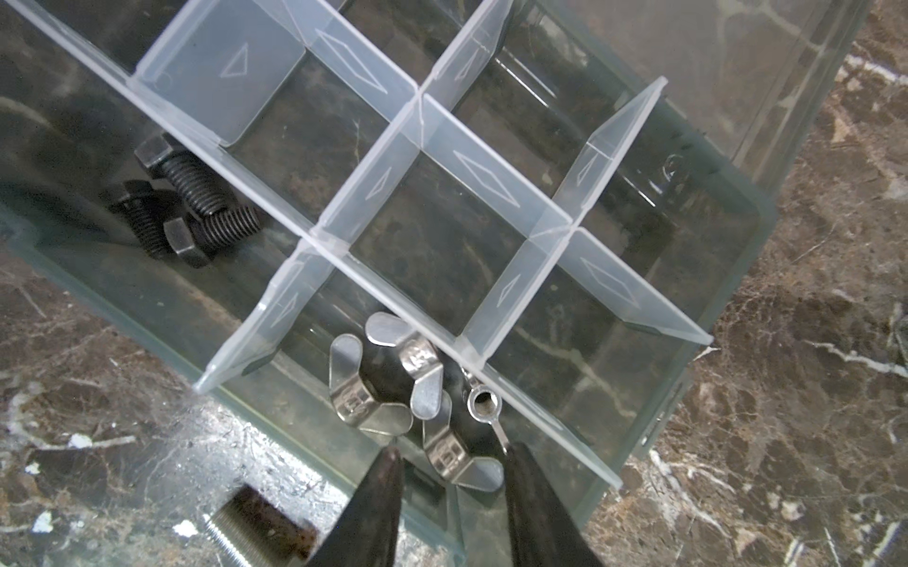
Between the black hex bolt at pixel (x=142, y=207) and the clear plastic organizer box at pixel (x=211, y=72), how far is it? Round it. Looks like 3 inches.
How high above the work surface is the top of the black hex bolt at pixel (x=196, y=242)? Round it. It reaches 1 inch.
